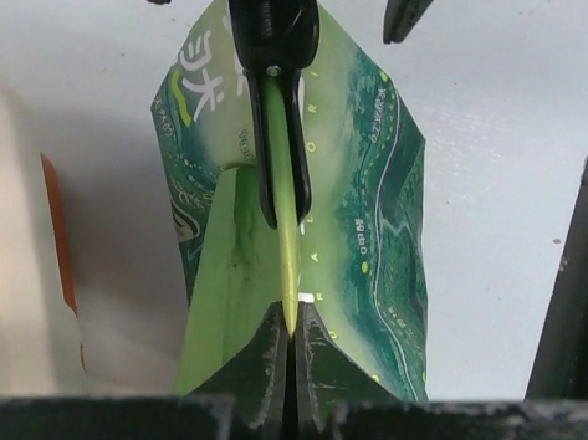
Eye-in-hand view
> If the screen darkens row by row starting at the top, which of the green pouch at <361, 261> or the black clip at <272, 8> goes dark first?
the black clip
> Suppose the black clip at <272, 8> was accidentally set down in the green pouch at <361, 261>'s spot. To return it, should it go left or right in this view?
left
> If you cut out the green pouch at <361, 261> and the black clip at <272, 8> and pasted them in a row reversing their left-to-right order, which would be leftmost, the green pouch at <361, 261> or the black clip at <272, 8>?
the green pouch
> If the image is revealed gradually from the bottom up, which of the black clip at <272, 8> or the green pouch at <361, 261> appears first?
the green pouch
